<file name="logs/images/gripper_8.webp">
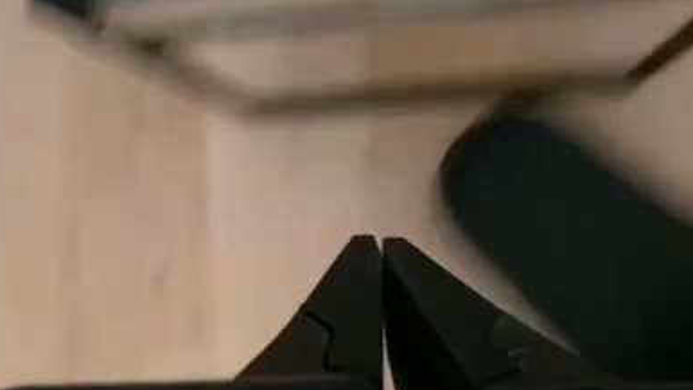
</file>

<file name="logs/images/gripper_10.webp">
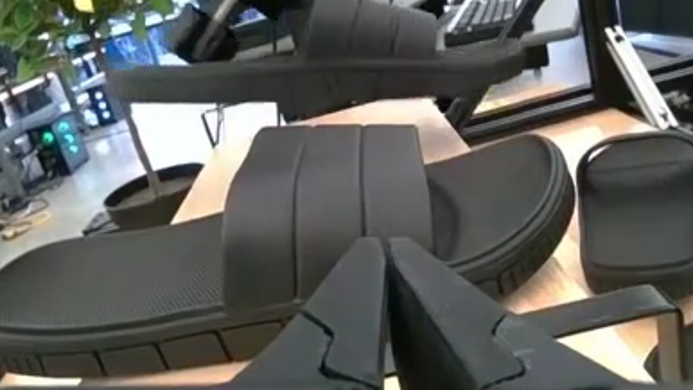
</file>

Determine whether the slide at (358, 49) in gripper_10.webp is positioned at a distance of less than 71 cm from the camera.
yes
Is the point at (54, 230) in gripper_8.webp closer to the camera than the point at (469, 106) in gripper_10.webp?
yes
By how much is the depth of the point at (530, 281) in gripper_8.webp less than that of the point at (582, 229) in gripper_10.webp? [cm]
20.4 cm
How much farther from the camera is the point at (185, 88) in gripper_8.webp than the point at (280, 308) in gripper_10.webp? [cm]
12.6 cm
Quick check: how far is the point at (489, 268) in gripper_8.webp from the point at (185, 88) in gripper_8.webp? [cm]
around 19.1 cm
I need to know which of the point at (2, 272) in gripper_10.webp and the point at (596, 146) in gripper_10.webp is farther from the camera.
the point at (596, 146) in gripper_10.webp
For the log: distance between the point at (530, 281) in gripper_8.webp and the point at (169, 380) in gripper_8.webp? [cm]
around 20.0 cm
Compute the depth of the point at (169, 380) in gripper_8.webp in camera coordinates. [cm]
around 32.5 cm
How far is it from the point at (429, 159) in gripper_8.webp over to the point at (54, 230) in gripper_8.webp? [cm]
around 22.1 cm
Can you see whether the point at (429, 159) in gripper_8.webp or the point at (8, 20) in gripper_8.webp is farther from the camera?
the point at (8, 20) in gripper_8.webp
